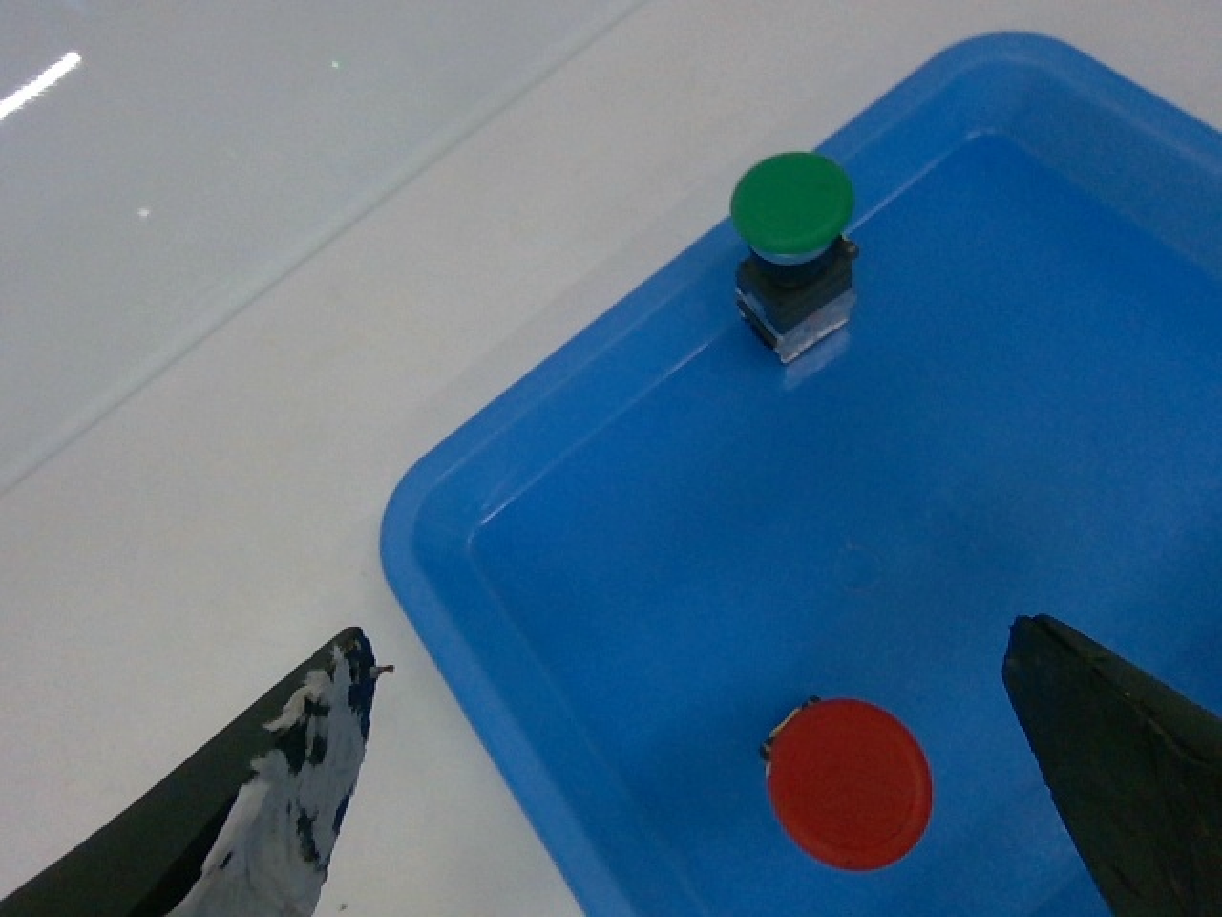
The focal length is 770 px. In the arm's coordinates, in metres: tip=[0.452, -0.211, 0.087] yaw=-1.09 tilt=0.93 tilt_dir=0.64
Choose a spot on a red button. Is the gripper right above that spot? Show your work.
Red button: pixel (850, 784)
Where the gripper would land: (773, 729)
Offset right in the picture ≈ 0.020 m
Offset up in the picture ≈ -0.017 m
Picture right, in the arm's axes = (cos(yaw), sin(yaw)) = (cos(-1.09), sin(-1.09)) = (0.462, -0.887)
Picture up, in the arm's axes = (-sin(yaw), cos(yaw)) = (0.887, 0.462)
Move = offset right × picture right + offset up × picture up = 0.020 × (0.462, -0.887) + (-0.017) × (0.887, 0.462) = (-0.006, -0.026) m
Target = tip + move = (0.452, -0.211) + (-0.006, -0.026) = (0.446, -0.237) m
Length of the move = √((-0.006)² + (-0.026)²) = 0.027 m
Lined up (within 0.02 m)? 0.027 ≥ 0.02, so no
